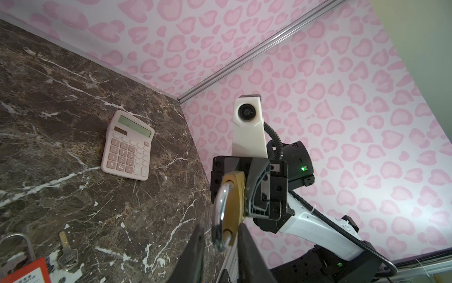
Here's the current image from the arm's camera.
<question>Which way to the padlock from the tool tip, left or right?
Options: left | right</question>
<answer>left</answer>
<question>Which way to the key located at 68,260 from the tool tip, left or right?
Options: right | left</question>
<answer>left</answer>
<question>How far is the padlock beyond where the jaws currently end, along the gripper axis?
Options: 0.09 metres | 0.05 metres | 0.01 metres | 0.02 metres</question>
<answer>0.05 metres</answer>
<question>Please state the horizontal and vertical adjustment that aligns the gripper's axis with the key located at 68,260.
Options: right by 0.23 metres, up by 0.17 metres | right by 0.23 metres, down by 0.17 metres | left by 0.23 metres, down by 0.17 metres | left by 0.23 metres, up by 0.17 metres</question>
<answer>left by 0.23 metres, down by 0.17 metres</answer>
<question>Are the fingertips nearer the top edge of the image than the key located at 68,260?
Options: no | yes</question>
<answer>yes</answer>
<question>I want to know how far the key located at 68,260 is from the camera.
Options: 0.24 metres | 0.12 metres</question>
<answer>0.24 metres</answer>
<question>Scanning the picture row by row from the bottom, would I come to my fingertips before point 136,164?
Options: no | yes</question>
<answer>yes</answer>
